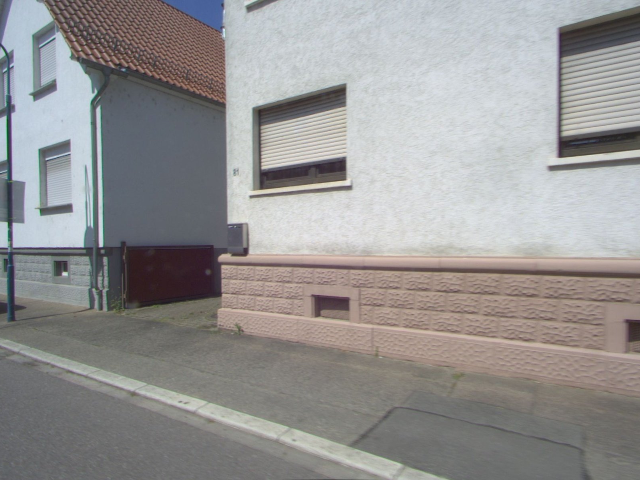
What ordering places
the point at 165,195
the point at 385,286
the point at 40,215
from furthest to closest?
the point at 40,215, the point at 165,195, the point at 385,286

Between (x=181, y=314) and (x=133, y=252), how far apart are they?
6.61ft

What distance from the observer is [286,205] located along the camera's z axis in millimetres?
5984

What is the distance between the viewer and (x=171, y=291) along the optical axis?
983cm

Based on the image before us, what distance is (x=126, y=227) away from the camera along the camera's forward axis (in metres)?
9.10

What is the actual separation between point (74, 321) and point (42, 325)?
0.50 m

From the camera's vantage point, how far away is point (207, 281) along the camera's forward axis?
10.7m

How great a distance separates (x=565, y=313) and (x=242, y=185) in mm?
4831

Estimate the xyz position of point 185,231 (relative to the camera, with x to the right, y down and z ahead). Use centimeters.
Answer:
(-350, -21, 1032)

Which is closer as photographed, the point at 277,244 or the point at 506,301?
the point at 506,301

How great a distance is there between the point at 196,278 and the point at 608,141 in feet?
29.9

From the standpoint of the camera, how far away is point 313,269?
564cm

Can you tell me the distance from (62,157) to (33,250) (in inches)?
106

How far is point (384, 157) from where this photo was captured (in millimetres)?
5079

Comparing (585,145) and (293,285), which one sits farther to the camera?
(293,285)

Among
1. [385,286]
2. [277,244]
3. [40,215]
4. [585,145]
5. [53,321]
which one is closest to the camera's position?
[585,145]

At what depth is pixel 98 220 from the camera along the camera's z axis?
879 cm

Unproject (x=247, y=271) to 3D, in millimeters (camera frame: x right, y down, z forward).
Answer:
(-1167, 485, 6355)

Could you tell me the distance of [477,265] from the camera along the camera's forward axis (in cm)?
436

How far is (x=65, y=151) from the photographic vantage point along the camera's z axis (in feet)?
32.8

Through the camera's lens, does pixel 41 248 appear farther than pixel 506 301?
Yes

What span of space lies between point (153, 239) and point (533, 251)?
329 inches

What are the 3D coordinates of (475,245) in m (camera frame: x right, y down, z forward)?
(1.78, 0.06, 4.46)
